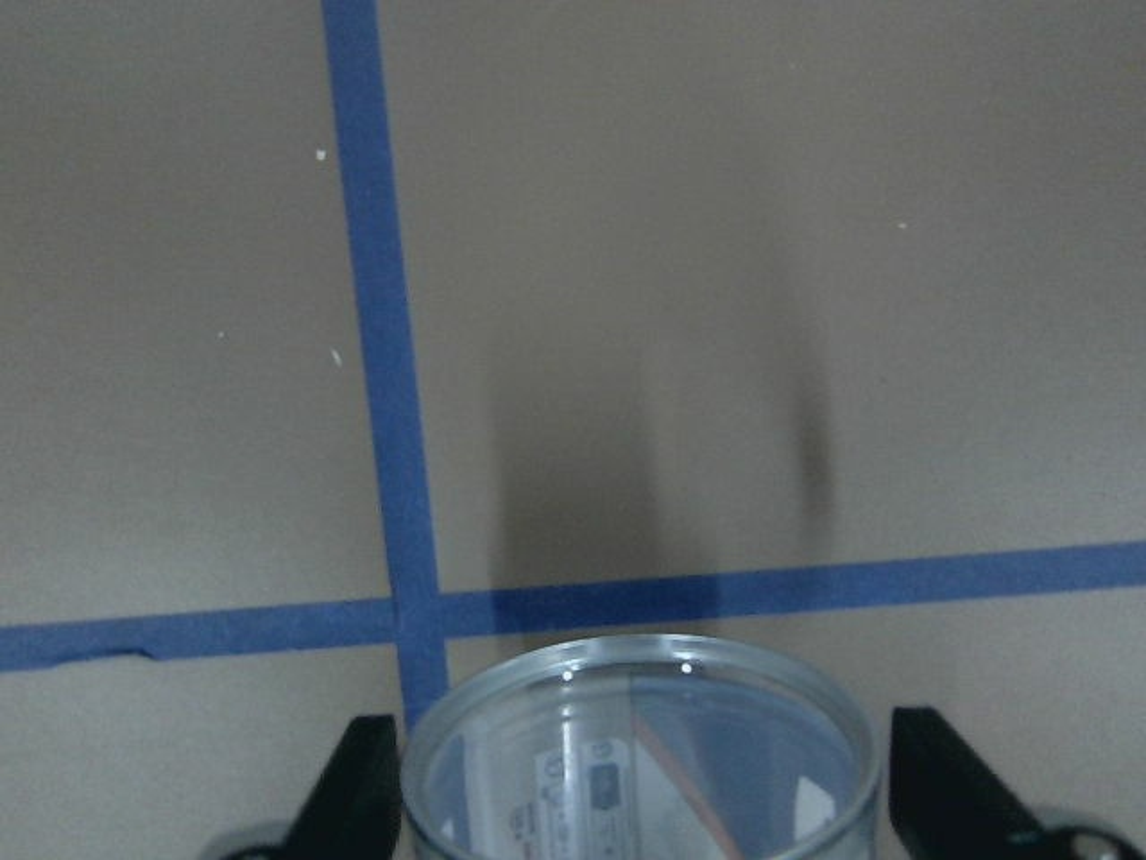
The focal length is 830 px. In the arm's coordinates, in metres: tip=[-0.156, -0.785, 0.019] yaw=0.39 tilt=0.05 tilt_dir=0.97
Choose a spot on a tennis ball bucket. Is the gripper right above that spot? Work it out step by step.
Tennis ball bucket: at (611, 748)
Spot straight below the gripper: (635, 720)
Gap right in the image ≈ -0.005 m
Gap up in the image ≈ -0.004 m
Image right, in the arm's axes = (cos(yaw), sin(yaw)) = (cos(0.39), sin(0.39)) = (0.925, 0.380)
Image up, in the arm's axes = (-sin(yaw), cos(yaw)) = (-0.380, 0.925)
Move = gap right × image right + gap up × image up = -0.005 × (0.925, 0.380) + (-0.004) × (-0.380, 0.925) = (-0.003, -0.006) m
New position = tip + move = (-0.156, -0.785) + (-0.003, -0.006) = (-0.159, -0.791) m
Length of the move = √((-0.003)² + (-0.006)²) = 0.007 m
Lined up (within 0.02 m)? 0.007 < 0.02, so yes
